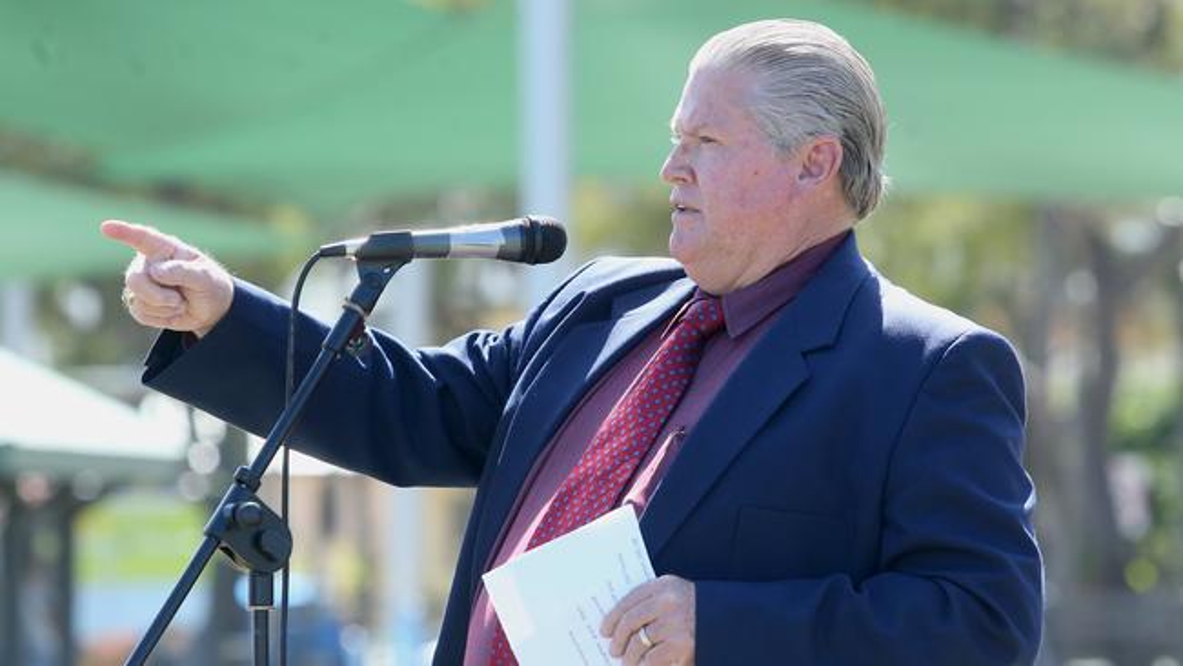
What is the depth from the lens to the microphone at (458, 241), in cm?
596.5
